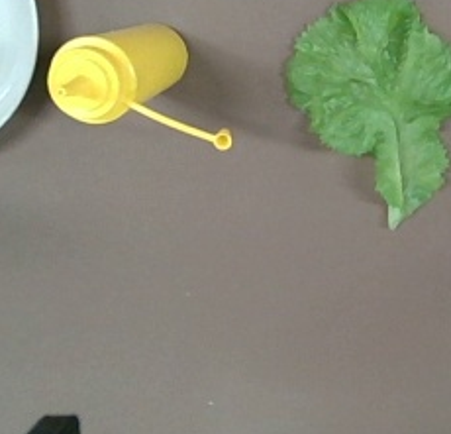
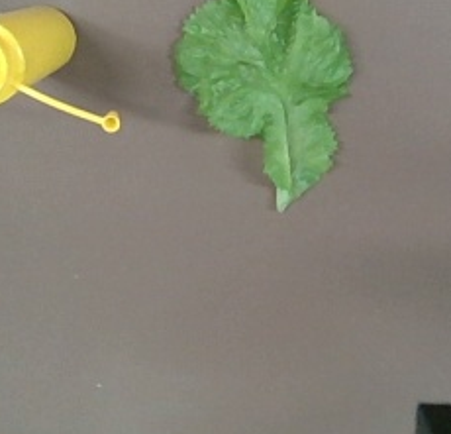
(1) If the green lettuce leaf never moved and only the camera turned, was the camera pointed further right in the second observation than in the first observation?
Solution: yes
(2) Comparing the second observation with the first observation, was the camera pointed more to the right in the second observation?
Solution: yes
